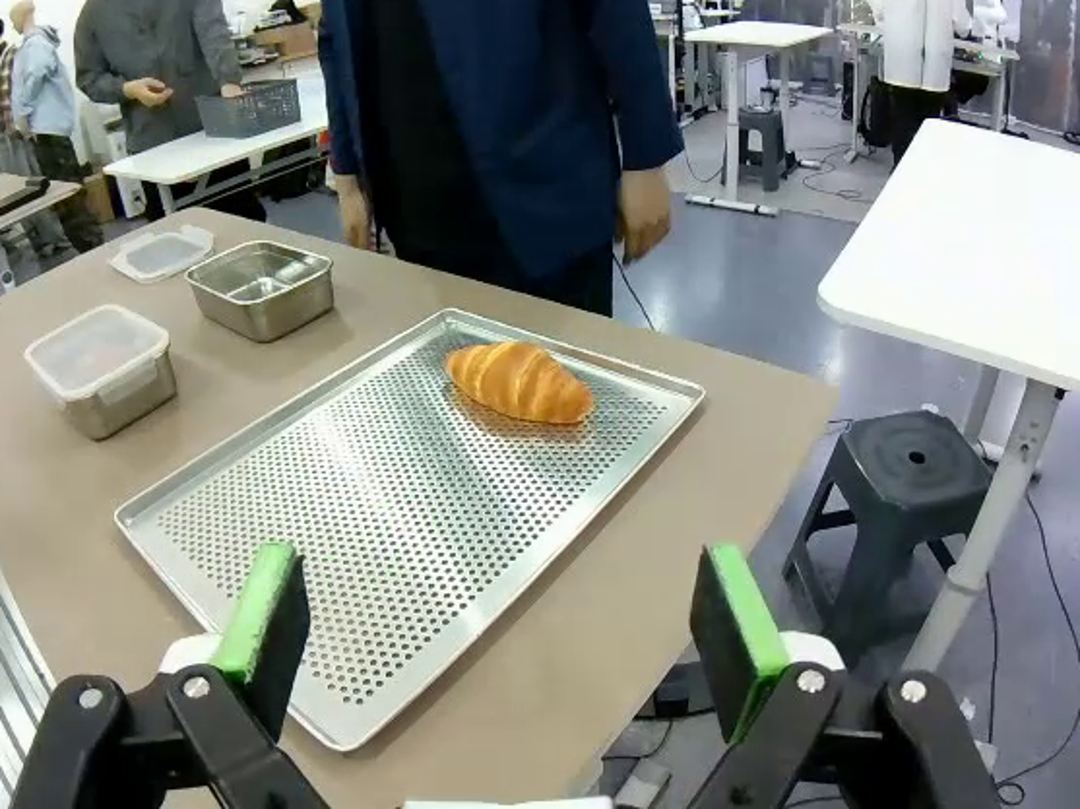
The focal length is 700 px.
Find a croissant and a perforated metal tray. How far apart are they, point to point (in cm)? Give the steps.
Croissant: pixel (512, 377), depth ≈ 57.1 cm
Perforated metal tray: pixel (423, 503), depth ≈ 50.9 cm
Difference across the image ≈ 11.3 cm
Depth difference = 57.1 - 50.9 = 6.2 cm
Straight-line distance = √(difference across the image² + depth difference²) = √(11.3² + 6.2²) = 12.9 cm
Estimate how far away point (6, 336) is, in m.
0.86
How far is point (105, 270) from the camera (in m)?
1.02
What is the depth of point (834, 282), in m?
0.74
